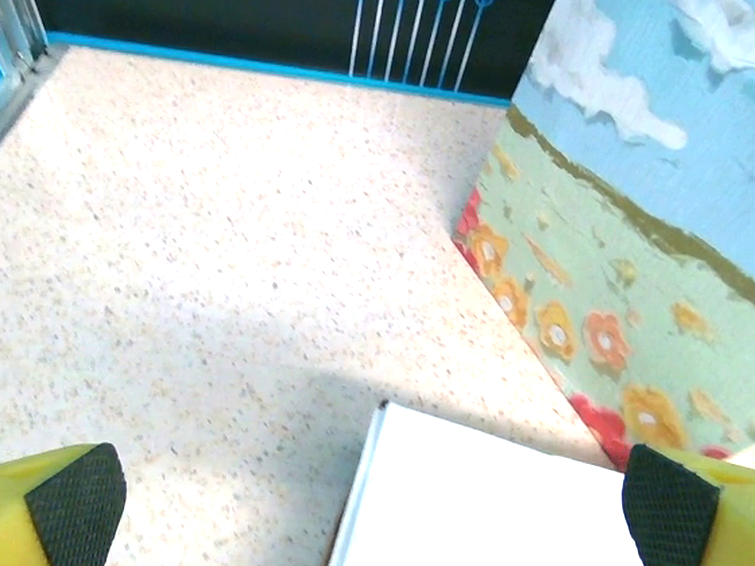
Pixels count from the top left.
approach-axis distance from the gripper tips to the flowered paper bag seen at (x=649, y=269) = 16.2cm
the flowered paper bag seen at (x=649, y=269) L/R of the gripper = right
